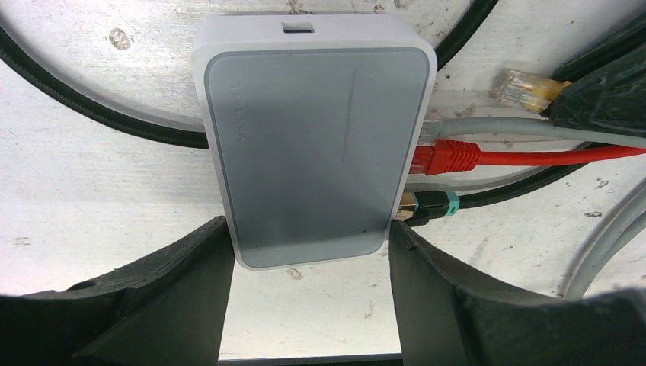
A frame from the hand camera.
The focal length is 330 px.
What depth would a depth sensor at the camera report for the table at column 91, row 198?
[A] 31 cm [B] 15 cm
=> B
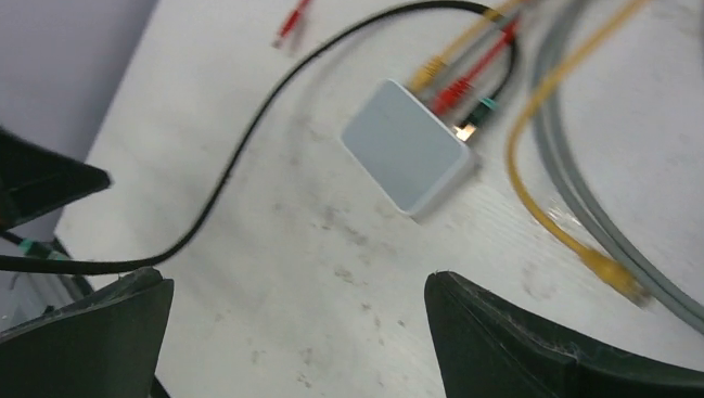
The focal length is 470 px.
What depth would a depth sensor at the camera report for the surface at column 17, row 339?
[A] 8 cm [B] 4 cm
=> A
